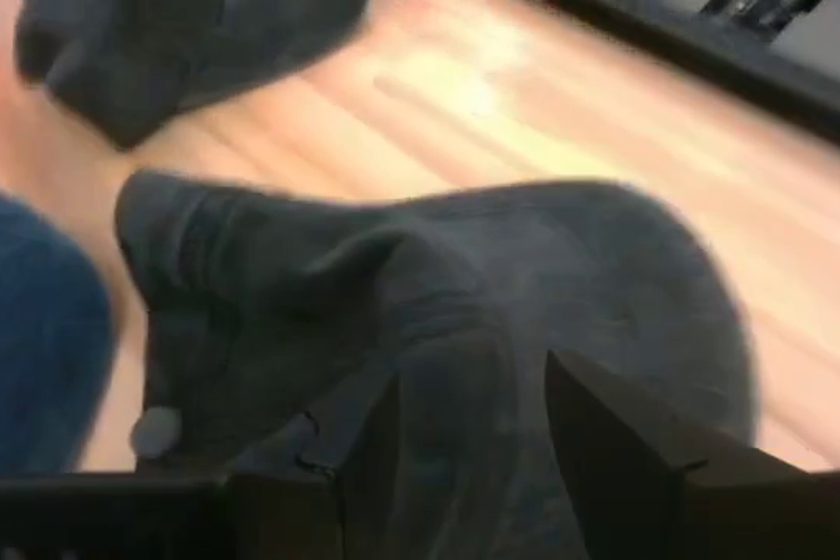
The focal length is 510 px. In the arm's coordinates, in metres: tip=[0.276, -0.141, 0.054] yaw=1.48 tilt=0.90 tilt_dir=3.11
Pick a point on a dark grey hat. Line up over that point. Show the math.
Dark grey hat: at (467, 388)
Spot straight below the gripper: (481, 434)
Offset right in the image ≈ -0.004 m
Offset up in the image ≈ 0.014 m
Image right, in the arm's axes = (cos(yaw), sin(yaw)) = (cos(1.48), sin(1.48)) = (0.091, 0.996)
Image up, in the arm's axes = (-sin(yaw), cos(yaw)) = (-0.996, 0.091)
Move = offset right · image right + offset up · image up = -0.004 · (0.091, 0.996) + 0.014 · (-0.996, 0.091) = (-0.014, -0.003) m
Goal = tip + move = (0.276, -0.141) + (-0.014, -0.003) = (0.262, -0.144) m
Distance to move = √((-0.014)² + (-0.003)²) = 0.014 m
Lined up already (within 0.02 m)? 0.014 < 0.02, so yes
